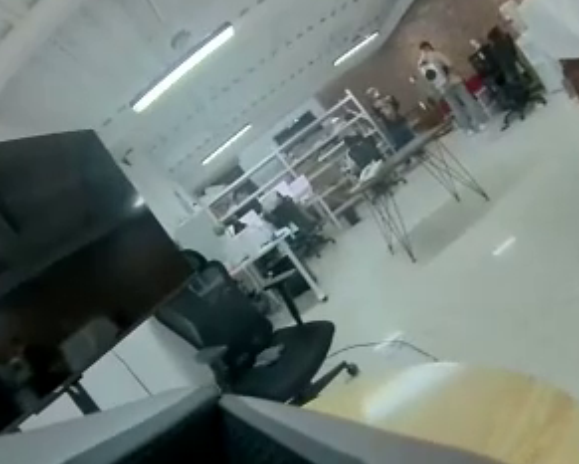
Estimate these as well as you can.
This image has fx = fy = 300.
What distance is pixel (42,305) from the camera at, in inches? Around 20.3 in
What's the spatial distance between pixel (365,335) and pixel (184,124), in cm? Around 367.3 cm
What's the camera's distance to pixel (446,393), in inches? Around 13.9 in
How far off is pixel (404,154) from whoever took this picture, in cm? Around 228.4 cm
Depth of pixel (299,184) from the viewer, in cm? Around 416.1 cm
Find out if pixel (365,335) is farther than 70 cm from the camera Yes
